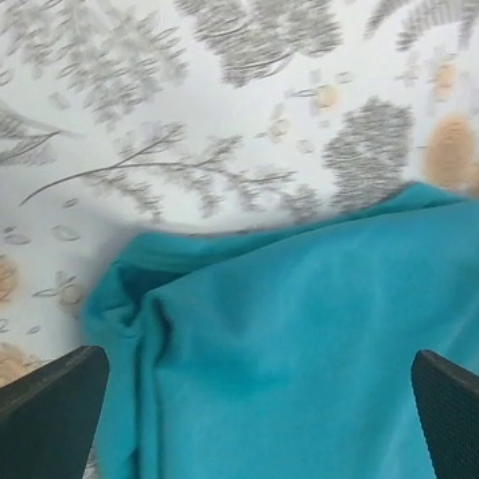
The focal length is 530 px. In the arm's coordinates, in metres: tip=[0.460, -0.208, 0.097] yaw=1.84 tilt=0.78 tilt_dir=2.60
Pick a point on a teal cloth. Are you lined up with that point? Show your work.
Teal cloth: at (263, 454)
Where the gripper would land, going straight down: (171, 304)
Gap right in the image ≈ 0.040 m
Gap up in the image ≈ -0.083 m
Image right, in the arm's axes = (cos(yaw), sin(yaw)) = (cos(1.84), sin(1.84)) = (-0.266, 0.964)
Image up, in the arm's axes = (-sin(yaw), cos(yaw)) = (-0.964, -0.266)
Move = gap right · image right + gap up · image up = 0.040 · (-0.266, 0.964) + (-0.083) · (-0.964, -0.266) = (0.069, 0.061) m
Goal = tip + move = (0.460, -0.208) + (0.069, 0.061) = (0.529, -0.147) m
Length of the move = √(0.069² + 0.061²) = 0.092 m
Lined up (within 0.02 m)? 0.092 ≥ 0.02, so no
